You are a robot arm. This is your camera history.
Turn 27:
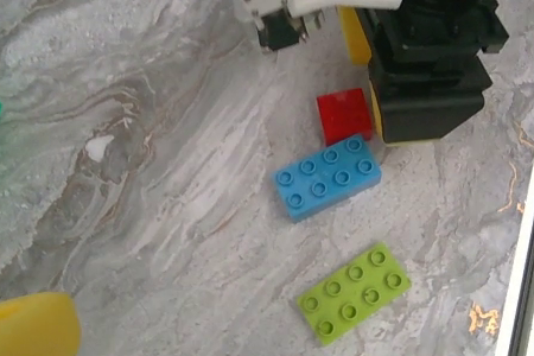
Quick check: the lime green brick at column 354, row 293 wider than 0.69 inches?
yes
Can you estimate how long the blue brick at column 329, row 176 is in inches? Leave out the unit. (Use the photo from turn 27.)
2.6
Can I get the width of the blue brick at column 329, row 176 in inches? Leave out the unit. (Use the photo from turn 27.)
1.3
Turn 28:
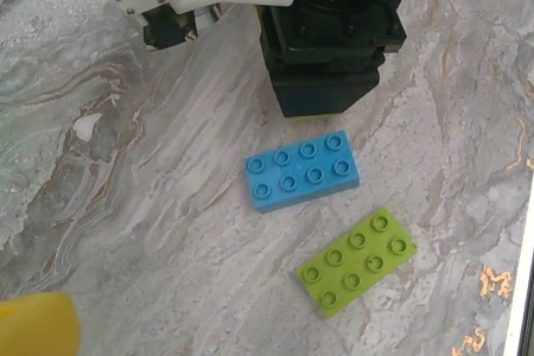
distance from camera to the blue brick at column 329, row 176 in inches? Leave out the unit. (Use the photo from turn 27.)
11.6
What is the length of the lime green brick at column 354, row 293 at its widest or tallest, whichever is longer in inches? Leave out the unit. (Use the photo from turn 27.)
2.5
